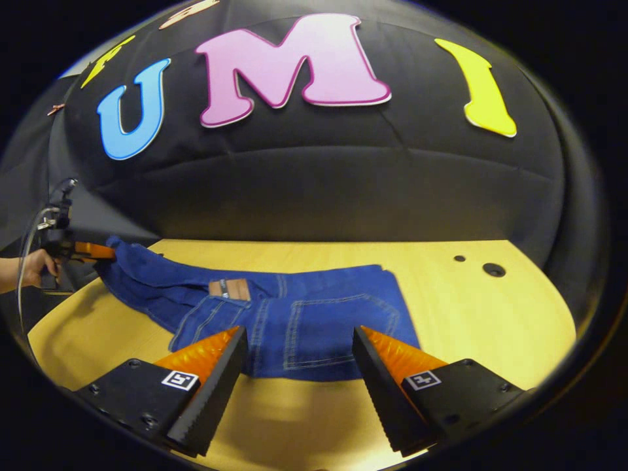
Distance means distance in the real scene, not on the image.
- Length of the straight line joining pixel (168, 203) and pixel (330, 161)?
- 44.1 centimetres or so.
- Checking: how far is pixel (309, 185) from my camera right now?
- Roughly 39.7 centimetres.
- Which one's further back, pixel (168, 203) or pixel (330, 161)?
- The farther one is pixel (168, 203).
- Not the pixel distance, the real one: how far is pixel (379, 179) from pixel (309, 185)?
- Roughly 13.6 centimetres in a straight line.
